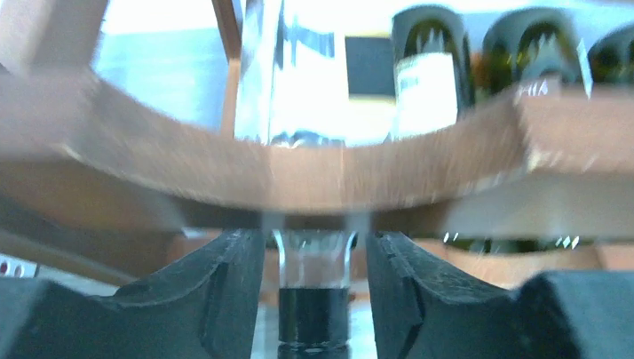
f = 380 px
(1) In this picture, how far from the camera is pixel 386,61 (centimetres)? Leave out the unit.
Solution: 15.3
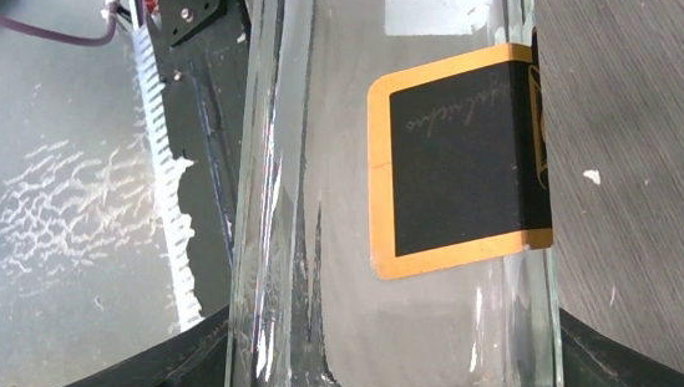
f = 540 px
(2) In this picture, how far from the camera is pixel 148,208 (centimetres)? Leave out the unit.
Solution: 48.5
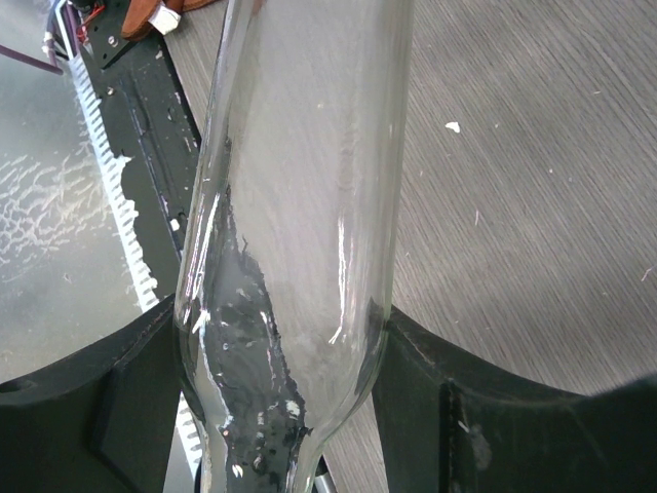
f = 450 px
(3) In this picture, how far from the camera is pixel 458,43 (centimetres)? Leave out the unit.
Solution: 31.8
